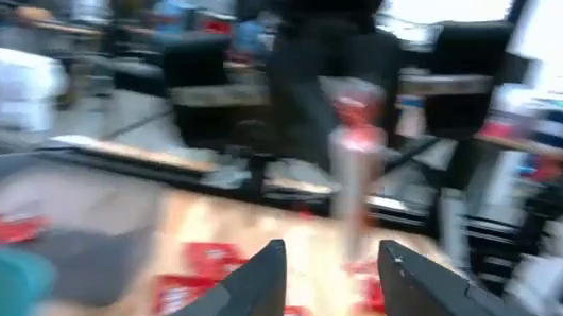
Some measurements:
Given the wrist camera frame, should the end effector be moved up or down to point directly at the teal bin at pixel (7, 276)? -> down
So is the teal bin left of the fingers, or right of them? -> left
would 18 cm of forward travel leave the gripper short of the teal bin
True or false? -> False
